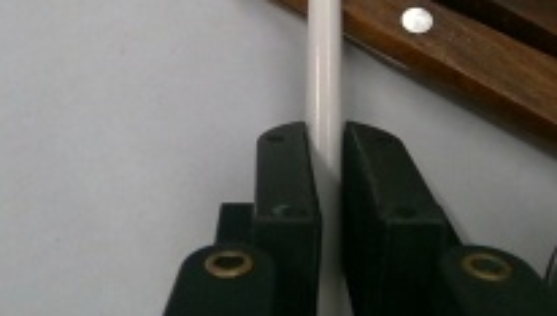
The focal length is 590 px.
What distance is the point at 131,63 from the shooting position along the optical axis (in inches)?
4.76

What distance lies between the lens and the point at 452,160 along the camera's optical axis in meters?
0.113

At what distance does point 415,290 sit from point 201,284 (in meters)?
0.025

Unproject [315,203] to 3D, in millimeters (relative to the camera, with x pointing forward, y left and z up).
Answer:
(73, -4, -6)

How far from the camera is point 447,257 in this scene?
67 millimetres

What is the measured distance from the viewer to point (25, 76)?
0.121 meters

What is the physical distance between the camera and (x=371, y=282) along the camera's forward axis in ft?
0.240

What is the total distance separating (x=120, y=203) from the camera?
112mm

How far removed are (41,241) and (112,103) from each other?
0.030 m

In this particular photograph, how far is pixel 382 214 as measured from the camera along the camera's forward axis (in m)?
0.070

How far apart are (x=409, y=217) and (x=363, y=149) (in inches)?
0.69

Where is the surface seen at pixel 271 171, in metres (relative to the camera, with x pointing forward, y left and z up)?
(0.080, 0.001, -0.002)

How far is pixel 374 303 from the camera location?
72 millimetres

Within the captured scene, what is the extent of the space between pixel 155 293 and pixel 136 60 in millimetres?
47

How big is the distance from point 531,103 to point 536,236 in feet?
0.079

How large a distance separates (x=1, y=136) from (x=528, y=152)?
0.104 meters

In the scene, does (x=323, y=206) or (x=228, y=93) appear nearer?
(x=323, y=206)

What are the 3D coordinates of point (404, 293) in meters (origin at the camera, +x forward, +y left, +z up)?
(0.070, -0.015, -0.016)

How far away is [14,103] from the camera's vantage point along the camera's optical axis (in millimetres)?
119

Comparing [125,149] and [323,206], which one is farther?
[125,149]

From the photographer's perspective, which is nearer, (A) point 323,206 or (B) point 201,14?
(A) point 323,206
